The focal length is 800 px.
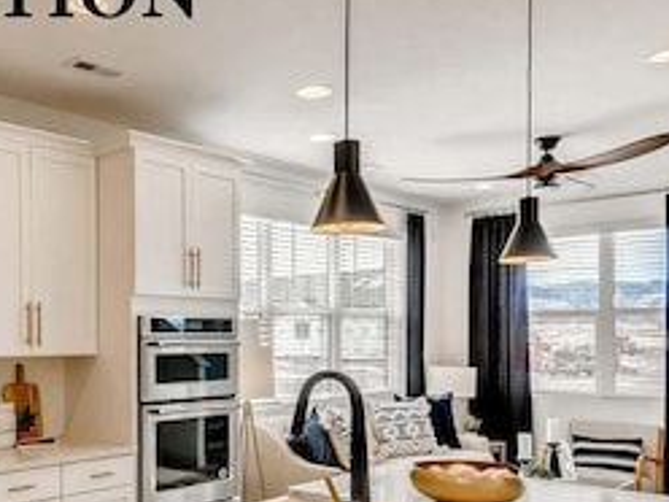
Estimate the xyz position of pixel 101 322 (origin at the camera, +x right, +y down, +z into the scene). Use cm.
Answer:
(-115, 35, 379)

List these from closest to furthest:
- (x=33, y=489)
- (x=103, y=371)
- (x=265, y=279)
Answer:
(x=33, y=489) < (x=103, y=371) < (x=265, y=279)

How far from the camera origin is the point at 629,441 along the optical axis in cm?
630

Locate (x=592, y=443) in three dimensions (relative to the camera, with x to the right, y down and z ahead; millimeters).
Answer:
(1866, 1495, 6422)

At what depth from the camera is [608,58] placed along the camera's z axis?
12.8ft

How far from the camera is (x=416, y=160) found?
572 centimetres

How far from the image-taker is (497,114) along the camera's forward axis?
15.5ft

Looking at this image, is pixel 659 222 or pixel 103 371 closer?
pixel 103 371

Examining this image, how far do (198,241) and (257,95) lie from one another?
762mm

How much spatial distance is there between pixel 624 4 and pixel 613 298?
148 inches

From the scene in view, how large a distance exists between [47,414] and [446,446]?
3.41 m

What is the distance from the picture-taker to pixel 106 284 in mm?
3795

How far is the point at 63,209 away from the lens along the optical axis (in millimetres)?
3676

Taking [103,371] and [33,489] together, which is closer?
[33,489]

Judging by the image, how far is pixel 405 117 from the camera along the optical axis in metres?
4.67

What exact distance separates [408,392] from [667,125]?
282cm

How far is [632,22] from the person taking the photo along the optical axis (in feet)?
11.6

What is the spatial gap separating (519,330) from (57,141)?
4418 mm

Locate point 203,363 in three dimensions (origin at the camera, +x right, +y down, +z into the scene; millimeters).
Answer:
(-684, 581, 4045)

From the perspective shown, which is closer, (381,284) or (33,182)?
(33,182)

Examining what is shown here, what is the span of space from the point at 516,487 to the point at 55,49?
2.43m

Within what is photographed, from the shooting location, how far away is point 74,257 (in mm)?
3704

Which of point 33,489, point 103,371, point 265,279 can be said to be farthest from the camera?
point 265,279
